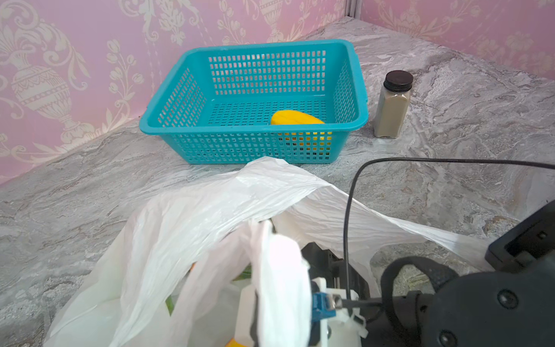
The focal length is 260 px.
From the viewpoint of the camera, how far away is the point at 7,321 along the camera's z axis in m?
0.340

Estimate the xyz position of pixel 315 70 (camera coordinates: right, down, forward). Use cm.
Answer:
(8.1, -20.5, 55.4)

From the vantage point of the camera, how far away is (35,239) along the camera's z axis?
41.7cm

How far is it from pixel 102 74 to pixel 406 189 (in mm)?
624

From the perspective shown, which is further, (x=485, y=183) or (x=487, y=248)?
(x=485, y=183)

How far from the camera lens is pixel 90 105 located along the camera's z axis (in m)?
0.560

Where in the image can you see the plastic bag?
(193, 234)

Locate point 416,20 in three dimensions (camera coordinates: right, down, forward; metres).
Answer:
(0.411, -0.421, 0.759)

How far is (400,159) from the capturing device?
439 millimetres

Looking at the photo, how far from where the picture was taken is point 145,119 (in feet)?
1.352

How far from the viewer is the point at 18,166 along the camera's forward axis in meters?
0.535

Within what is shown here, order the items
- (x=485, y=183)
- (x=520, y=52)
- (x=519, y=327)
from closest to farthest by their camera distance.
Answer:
(x=519, y=327) → (x=485, y=183) → (x=520, y=52)

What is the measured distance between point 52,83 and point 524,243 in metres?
0.709

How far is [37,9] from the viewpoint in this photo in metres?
0.439

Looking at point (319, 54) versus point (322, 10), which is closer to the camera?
point (319, 54)

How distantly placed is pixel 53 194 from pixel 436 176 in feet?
2.209

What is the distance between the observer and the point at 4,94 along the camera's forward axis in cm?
46.8

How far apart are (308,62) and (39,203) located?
1.853 ft
